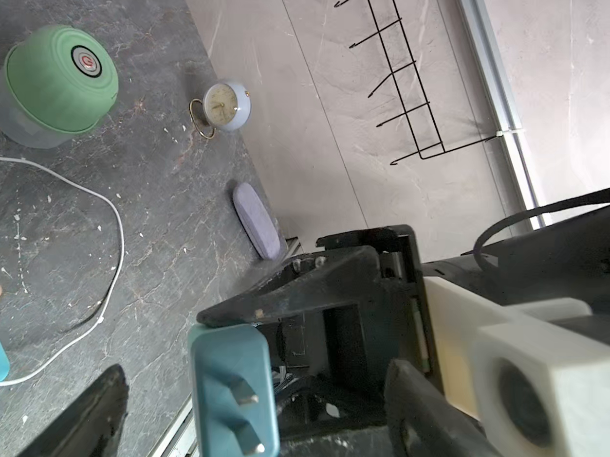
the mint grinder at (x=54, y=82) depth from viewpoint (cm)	24.2
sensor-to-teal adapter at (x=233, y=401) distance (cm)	12.3
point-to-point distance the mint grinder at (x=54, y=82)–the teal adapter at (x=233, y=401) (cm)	28.1
